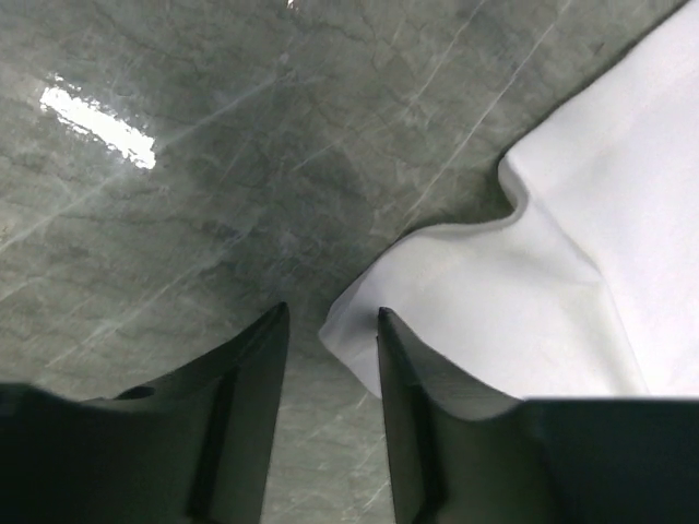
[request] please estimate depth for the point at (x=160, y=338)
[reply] 14.5 centimetres.
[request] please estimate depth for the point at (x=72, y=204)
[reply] 11.7 centimetres.
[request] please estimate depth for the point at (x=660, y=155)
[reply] 15.9 centimetres.
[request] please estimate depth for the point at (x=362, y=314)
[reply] 15.9 centimetres.
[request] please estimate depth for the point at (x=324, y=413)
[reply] 18.4 centimetres.
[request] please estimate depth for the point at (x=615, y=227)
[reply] 17.1 centimetres.
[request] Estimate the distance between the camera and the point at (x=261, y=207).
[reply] 13.1 centimetres.
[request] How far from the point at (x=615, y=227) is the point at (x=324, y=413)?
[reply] 14.2 centimetres.
